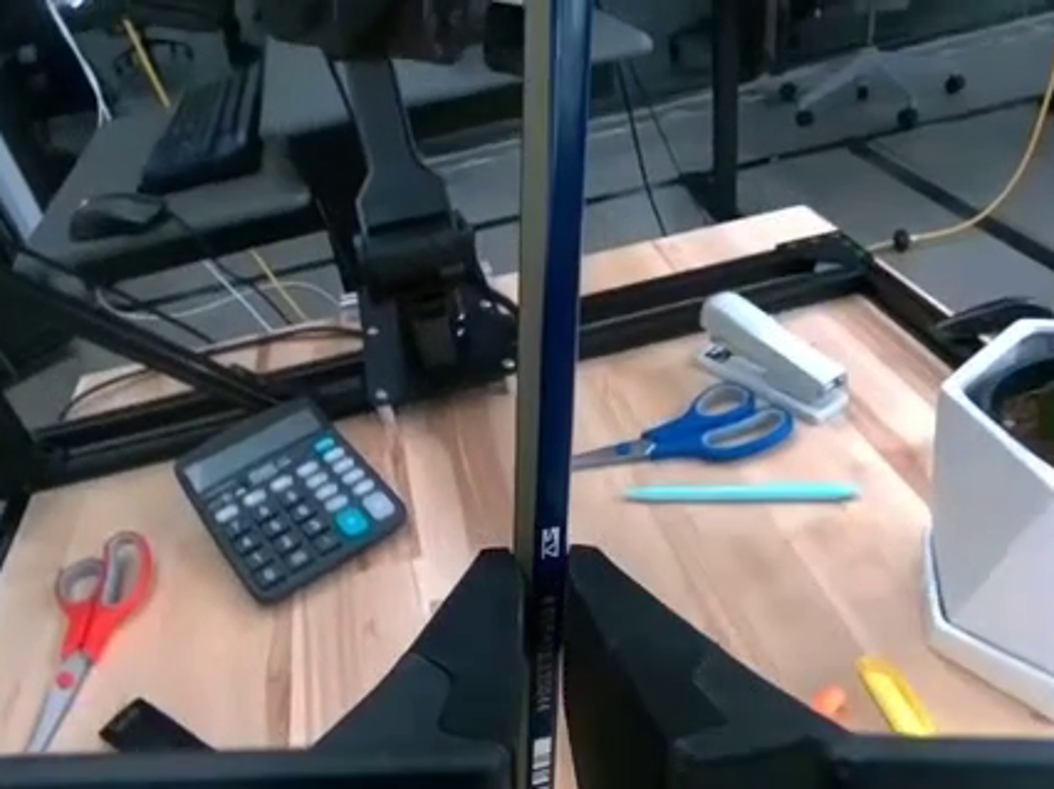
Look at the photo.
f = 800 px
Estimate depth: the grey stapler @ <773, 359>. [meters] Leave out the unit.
0.583
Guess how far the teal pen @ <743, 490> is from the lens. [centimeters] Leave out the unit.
52.7
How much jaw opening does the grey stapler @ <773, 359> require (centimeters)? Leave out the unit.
5.0
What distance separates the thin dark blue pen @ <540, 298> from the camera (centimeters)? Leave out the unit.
8.8
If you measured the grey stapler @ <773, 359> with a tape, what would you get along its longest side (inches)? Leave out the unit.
4.9
